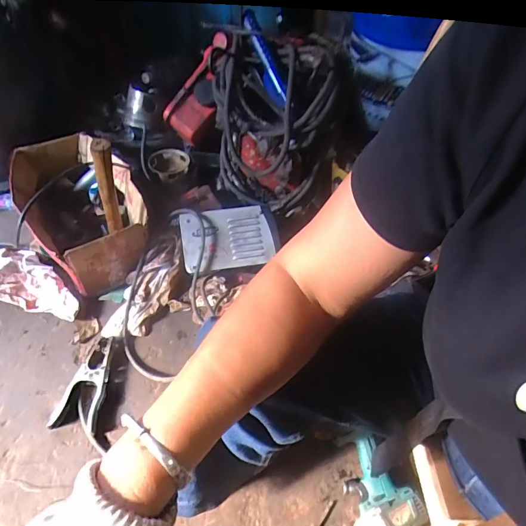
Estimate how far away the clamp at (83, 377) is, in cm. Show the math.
Edge pixels: (113, 340), (91, 427)
Real size ≈ 18.4 cm
Size in pixels = √((113 - 91)² + (427 - 340)²) = 90 px
Focal length ≈ 400 px
Depth = focal length × real size / size in pixels = 400 × 18.4 / 90 = 81.8 cm
